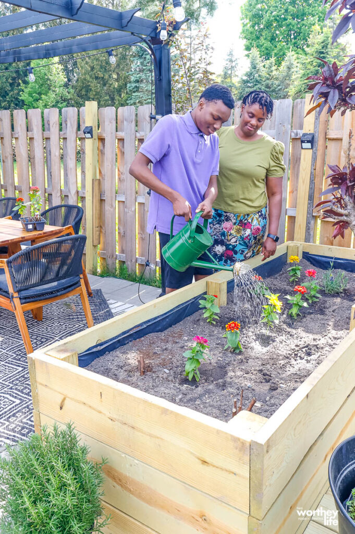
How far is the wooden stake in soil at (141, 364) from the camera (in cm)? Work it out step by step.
Edges: (141, 355), (141, 375)
Physical size: about 7.9 cm
Size in pixels = 375 - 355 = 20 px
Focal length: about 430 px
Distance from the camera = focal length * physical size / size in pixels = 430 * 7.9 / 20 = 169.8 cm
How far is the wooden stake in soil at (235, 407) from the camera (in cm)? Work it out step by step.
Edges: (235, 399), (234, 416)
Physical size: about 5.7 cm
Size in pixels = sqrt((235 - 234)^2 + (416 - 399)^2) = 17 px
Distance from the camera = focal length * physical size / size in pixels = 430 * 5.7 / 17 = 144.2 cm
